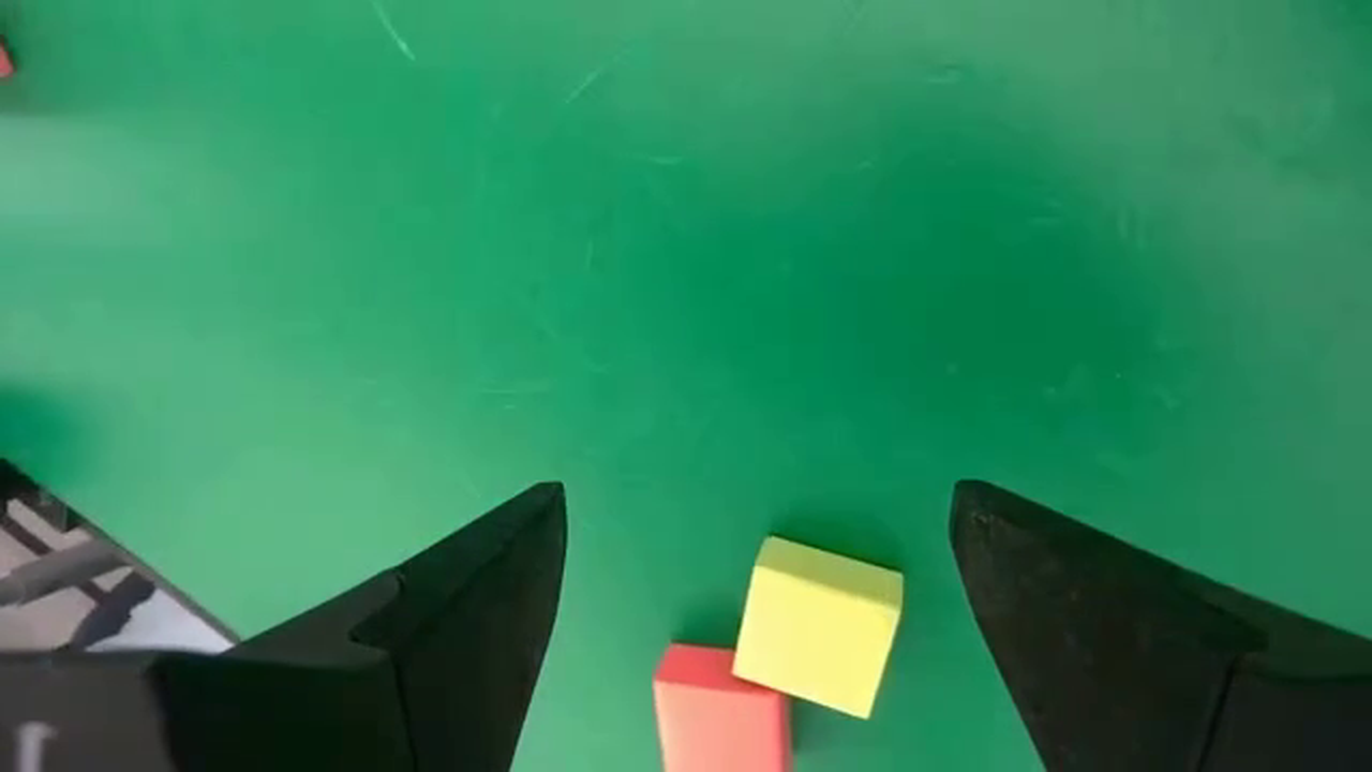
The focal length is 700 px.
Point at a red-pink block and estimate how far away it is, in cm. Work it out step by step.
Location: (721, 704)
Opposite edges: (654, 707), (787, 707)
Apparent span = 787 - 654 = 133 px
Physical span: about 3.2 cm
Depth = focal length * physical span / apparent span = 700 * 3.2 / 133 = 16.8 cm
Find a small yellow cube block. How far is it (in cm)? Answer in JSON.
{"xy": [817, 622], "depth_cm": 14.7}
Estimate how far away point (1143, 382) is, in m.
0.126
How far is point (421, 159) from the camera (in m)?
0.157
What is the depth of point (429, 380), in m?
0.176
